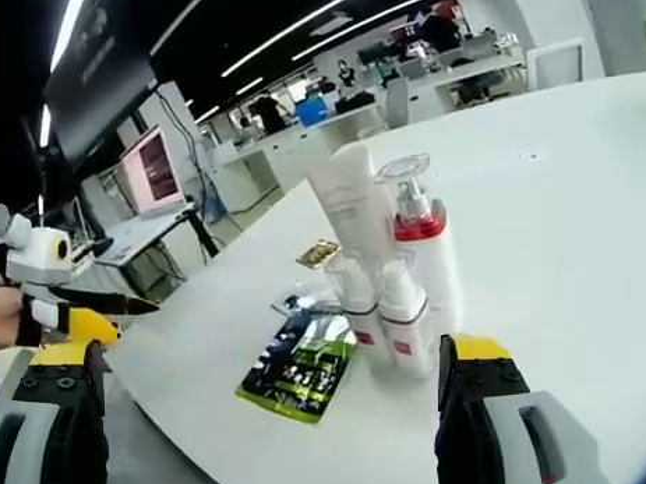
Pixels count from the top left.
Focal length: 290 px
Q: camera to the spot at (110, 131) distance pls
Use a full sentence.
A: The spot at (110, 131) sits 24.5 inches from the camera.
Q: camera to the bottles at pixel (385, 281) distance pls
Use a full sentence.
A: The bottles at pixel (385, 281) sits 7.4 inches from the camera.
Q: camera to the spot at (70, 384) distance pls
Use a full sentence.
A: The spot at (70, 384) sits 2.2 inches from the camera.
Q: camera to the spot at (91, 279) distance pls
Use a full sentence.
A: The spot at (91, 279) sits 55.3 inches from the camera.
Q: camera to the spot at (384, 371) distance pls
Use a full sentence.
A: The spot at (384, 371) sits 9.8 inches from the camera.
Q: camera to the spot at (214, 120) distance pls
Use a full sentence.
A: The spot at (214, 120) sits 190.1 inches from the camera.
